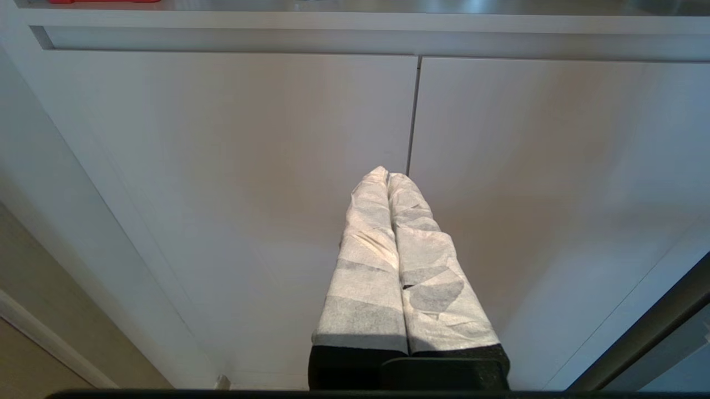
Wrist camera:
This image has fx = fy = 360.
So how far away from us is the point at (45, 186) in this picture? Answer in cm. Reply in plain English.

Roughly 49.1 cm.

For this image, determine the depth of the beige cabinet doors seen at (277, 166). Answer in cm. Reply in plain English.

Close to 53.9 cm.

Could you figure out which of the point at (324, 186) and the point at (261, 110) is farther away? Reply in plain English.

My answer is the point at (324, 186).

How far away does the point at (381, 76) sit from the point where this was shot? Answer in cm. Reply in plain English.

I'd estimate 44.0 cm.

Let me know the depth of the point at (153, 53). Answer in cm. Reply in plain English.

Somewhere near 42.5 cm.

